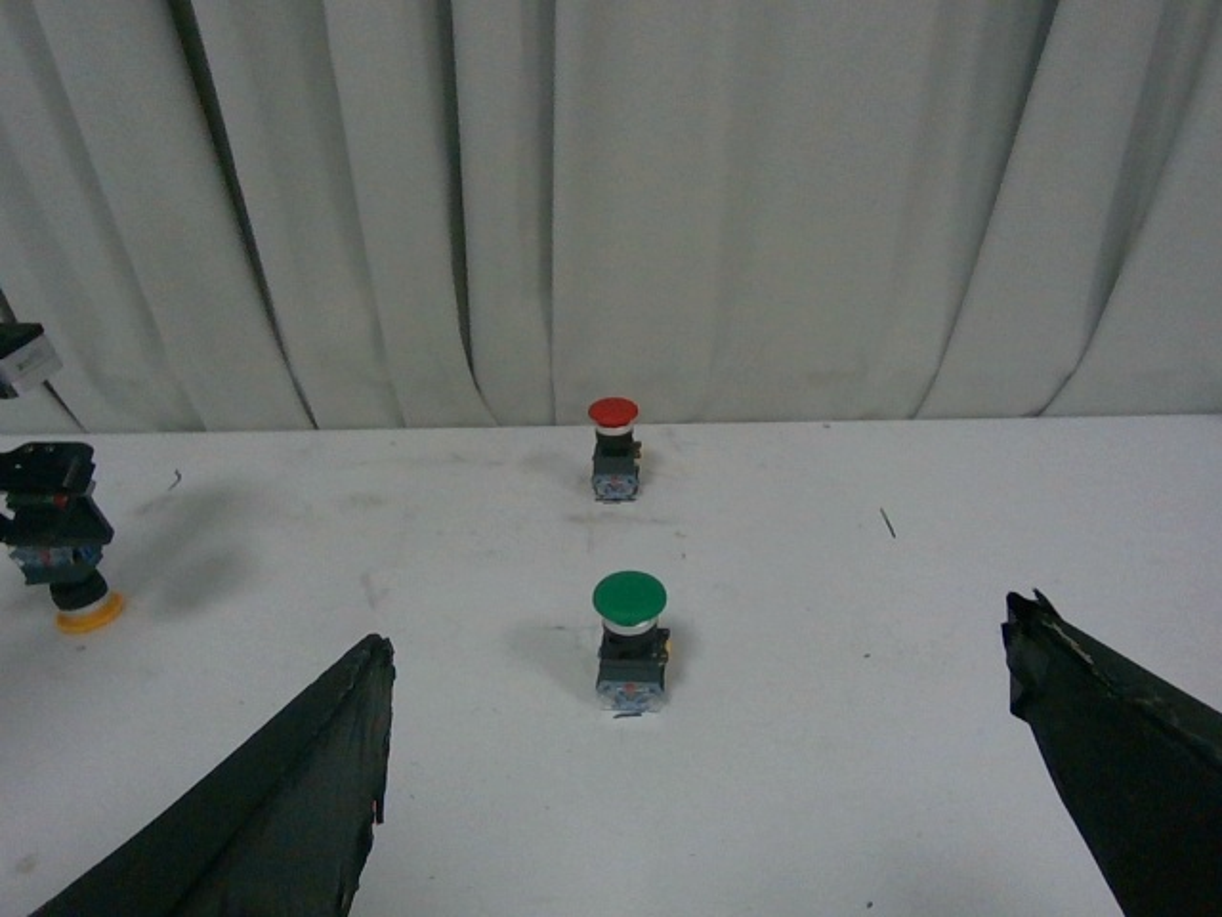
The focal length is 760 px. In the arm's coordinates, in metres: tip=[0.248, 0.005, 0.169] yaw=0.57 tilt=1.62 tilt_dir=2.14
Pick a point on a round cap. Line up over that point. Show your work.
Round cap: at (631, 597)
Going straight down, the gripper lands: below the image
Gap right in the image ≈ -0.005 m
Gap up in the image ≈ 0.242 m
Image right, in the arm's axes = (cos(yaw), sin(yaw)) = (cos(0.57), sin(0.57)) = (0.842, 0.540)
Image up, in the arm's axes = (-sin(yaw), cos(yaw)) = (-0.540, 0.842)
Move = gap right × image right + gap up × image up = -0.005 × (0.842, 0.540) + 0.242 × (-0.540, 0.842) = (-0.135, 0.201) m
Goal = tip + move = (0.248, 0.005) + (-0.135, 0.201) = (0.113, 0.206) m
Distance to move = √((-0.135)² + 0.201²) = 0.242 m
Lined up before the move (within 0.02 m)? 0.242 ≥ 0.02, so no
